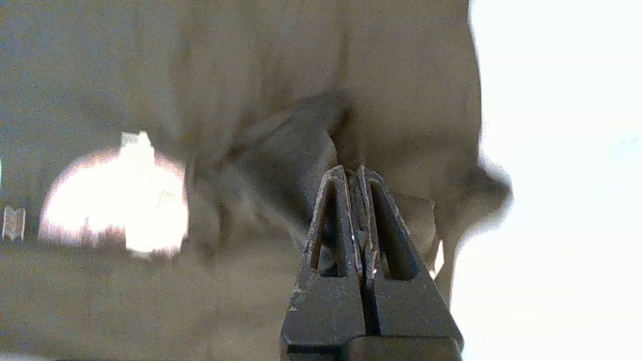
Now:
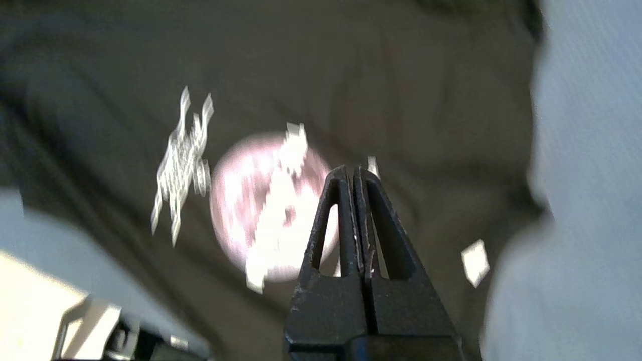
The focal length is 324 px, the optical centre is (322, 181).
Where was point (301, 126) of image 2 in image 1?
[141, 134]
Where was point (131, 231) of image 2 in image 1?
out of view
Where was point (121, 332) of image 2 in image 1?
out of view
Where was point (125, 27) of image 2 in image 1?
out of view
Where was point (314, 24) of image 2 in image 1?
out of view
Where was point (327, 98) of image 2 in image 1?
[164, 83]
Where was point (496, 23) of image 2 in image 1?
out of view
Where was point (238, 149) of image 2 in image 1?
[59, 188]
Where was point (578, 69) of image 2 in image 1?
out of view
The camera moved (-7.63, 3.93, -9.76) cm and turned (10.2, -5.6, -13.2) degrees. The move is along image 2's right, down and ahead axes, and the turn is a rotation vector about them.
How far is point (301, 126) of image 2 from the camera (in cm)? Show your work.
Match in image 1: (141, 134)
Lens distortion: small
With the camera's turn undone = (141, 134) rotated by (-10.2, 5.6, 13.2) degrees = (191, 158)
Shift in x = 191 - 301 = -110 px
Pixels from centre = 191 - 322 = -131 px
Depth = (focal length × move right - pixels from centre × move ahead) / shift = (324 × (-7.63) - (-131) × (-9.76)) / (-110) = (-2472.12 - 1278.56) / (-110) = -3750.68 / (-110) = 34.1 cm
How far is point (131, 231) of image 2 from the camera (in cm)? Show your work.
Match in image 1: out of view, so can't triangulate
Depth ≈ 34.5 cm
